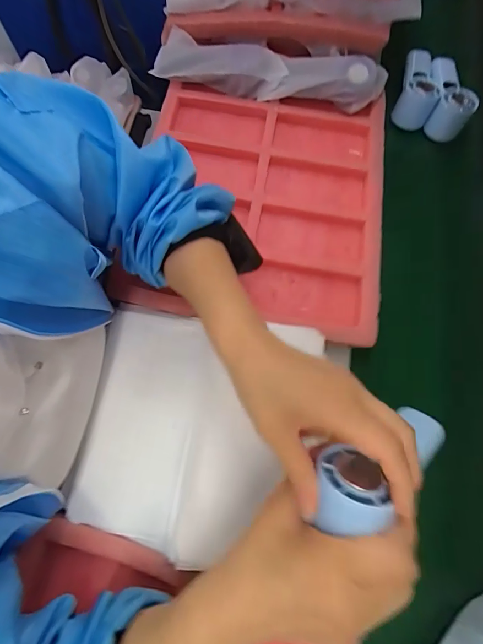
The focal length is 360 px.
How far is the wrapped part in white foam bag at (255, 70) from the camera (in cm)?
55.2
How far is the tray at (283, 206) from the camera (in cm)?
50.9
